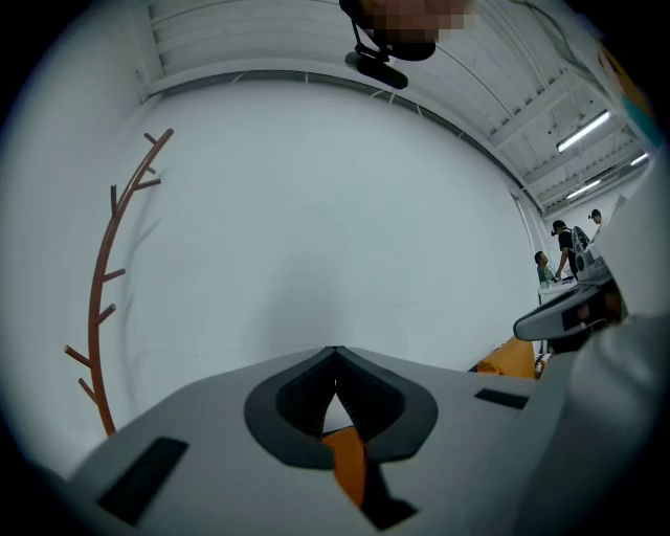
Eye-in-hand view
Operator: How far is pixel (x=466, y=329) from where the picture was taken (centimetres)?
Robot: 55.9 cm
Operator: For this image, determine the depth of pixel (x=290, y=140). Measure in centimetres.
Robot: 56.2 cm
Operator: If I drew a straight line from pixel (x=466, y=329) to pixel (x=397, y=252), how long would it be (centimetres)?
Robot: 48.6 cm
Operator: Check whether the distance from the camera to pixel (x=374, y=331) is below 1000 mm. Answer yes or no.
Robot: yes
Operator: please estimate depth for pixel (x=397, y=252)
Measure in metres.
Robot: 0.546 m
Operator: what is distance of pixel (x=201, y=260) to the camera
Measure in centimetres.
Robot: 37.9 cm
